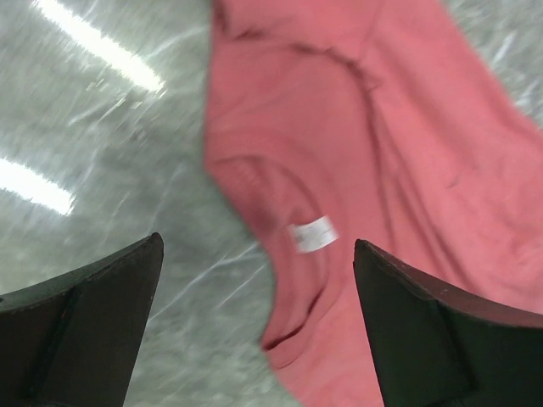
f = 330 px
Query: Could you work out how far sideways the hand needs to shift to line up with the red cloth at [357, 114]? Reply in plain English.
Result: Compared with the fingertips, the red cloth sits off to the side by 7.3 cm to the right.
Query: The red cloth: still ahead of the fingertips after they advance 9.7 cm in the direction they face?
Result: yes
